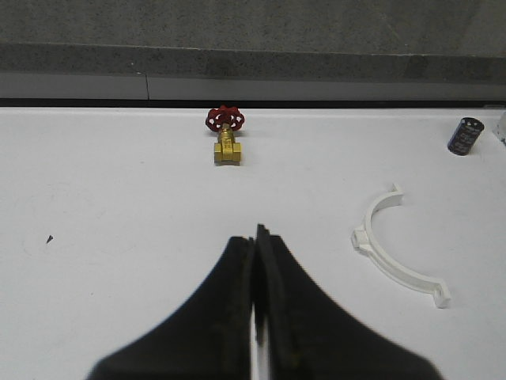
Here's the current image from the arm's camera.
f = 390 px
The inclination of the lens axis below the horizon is 47 deg.
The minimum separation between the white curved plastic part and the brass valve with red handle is 0.163 m.
